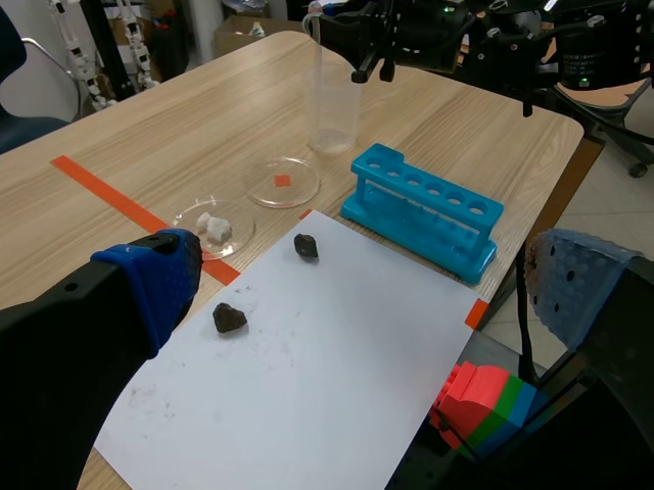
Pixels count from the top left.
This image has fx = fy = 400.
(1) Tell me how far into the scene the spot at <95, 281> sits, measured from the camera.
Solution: About 0.077 meters
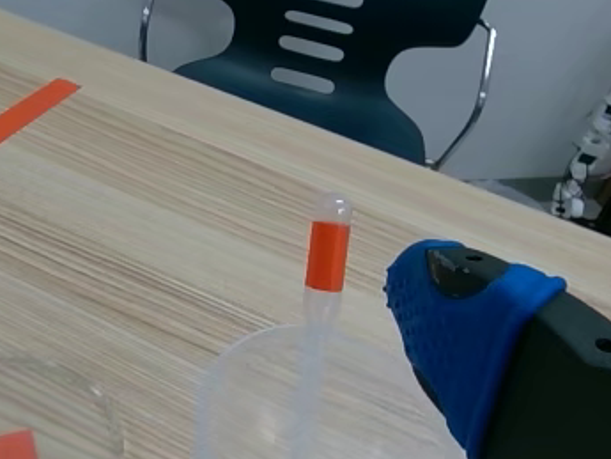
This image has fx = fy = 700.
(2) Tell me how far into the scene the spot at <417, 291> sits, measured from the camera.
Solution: About 0.122 meters
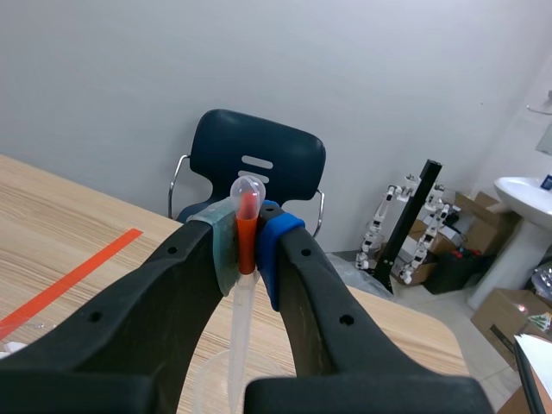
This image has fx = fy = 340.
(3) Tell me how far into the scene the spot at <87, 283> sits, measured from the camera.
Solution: About 0.420 meters
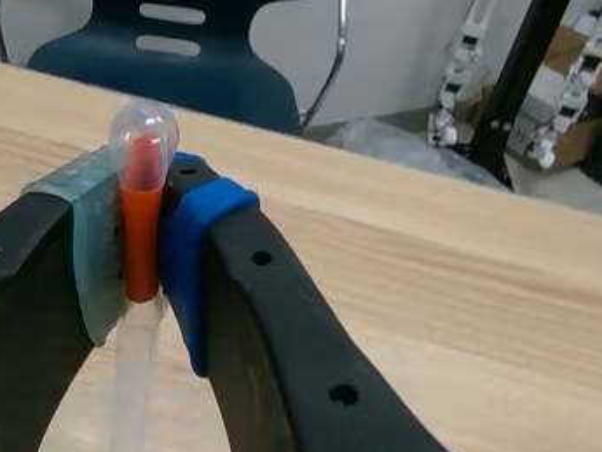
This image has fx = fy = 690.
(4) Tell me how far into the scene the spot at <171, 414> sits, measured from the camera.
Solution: About 0.288 meters
